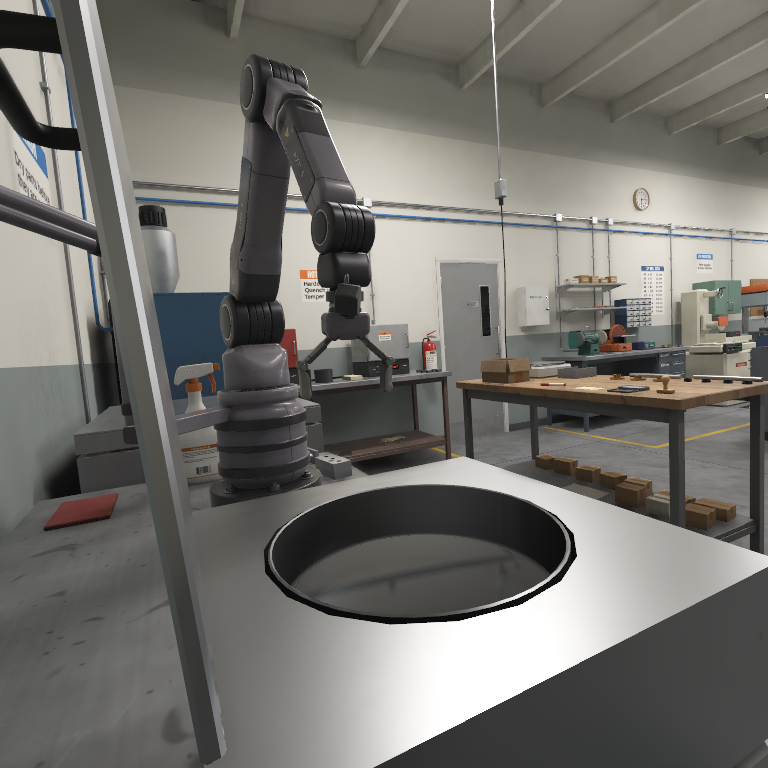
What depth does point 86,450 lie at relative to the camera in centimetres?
109.3

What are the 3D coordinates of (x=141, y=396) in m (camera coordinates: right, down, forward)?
(-0.052, 0.003, 0.097)

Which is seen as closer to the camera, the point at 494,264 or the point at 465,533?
the point at 465,533

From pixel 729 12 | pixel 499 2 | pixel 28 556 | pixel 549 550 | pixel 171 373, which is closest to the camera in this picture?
pixel 549 550

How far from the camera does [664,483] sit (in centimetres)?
326.2

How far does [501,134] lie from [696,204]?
147.44 inches

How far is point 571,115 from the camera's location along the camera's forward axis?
18.371ft

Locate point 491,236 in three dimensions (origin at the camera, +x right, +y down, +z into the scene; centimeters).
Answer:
(123.9, -169.9, 516.0)

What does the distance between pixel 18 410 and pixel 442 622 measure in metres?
1.14

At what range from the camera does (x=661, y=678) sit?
0.17 meters

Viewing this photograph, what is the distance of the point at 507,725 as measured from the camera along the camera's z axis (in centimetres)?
14.0

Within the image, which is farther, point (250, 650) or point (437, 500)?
point (437, 500)

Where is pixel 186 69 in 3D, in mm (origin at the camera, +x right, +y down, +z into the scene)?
(-1646, -2621, 3733)

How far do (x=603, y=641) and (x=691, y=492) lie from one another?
11.749ft

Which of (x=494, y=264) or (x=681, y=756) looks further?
(x=494, y=264)

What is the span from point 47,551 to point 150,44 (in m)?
4.40

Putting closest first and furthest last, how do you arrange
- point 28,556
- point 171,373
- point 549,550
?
point 549,550, point 28,556, point 171,373

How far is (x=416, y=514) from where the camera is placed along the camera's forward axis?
35.3 cm

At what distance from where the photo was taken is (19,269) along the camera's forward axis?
108.9cm

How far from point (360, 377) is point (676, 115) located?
618.0 cm

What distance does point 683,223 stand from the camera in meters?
6.66

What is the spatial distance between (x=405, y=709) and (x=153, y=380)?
123 mm

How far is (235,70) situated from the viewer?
3896 millimetres
